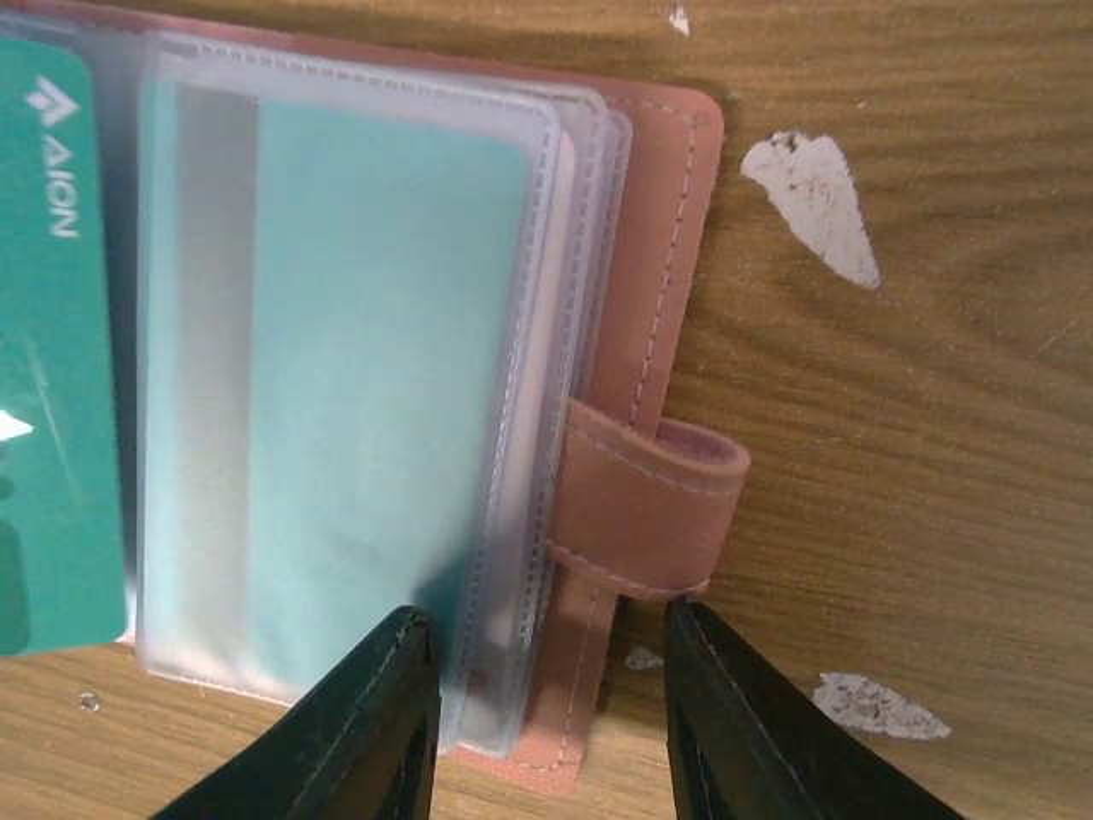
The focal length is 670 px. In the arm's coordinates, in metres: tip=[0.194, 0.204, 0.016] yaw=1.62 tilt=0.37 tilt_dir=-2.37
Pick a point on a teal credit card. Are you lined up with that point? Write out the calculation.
Teal credit card: at (62, 562)
Going straight down, the gripper lands at: (552, 642)
Offset right in the image ≈ -0.069 m
Offset up in the image ≈ 0.012 m
Image right, in the arm's axes = (cos(yaw), sin(yaw)) = (cos(1.62), sin(1.62)) = (-0.049, 0.999)
Image up, in the arm's axes = (-sin(yaw), cos(yaw)) = (-0.999, -0.049)
Move = offset right × image right + offset up × image up = -0.069 × (-0.049, 0.999) + 0.012 × (-0.999, -0.049) = (-0.009, -0.070) m
New position = tip + move = (0.194, 0.204) + (-0.009, -0.070) = (0.185, 0.134) m
Length of the move = √((-0.009)² + (-0.070)²) = 0.071 m
Lined up (within 0.02 m)? 0.071 ≥ 0.02, so no
